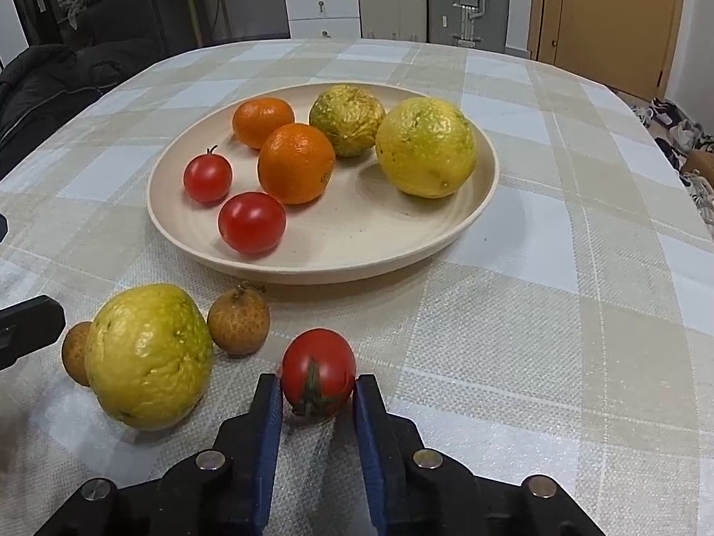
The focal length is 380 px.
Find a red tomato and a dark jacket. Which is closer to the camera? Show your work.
Red tomato: at (318, 372), depth ≈ 11.8 cm
Dark jacket: at (20, 115), depth ≈ 51.7 cm
Compare the depths: 11.8 < 51.7
Closer: red tomato
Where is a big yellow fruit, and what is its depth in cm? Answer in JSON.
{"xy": [150, 357], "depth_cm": 11.1}
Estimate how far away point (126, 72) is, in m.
0.753
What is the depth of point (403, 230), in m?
0.185
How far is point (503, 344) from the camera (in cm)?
14.3
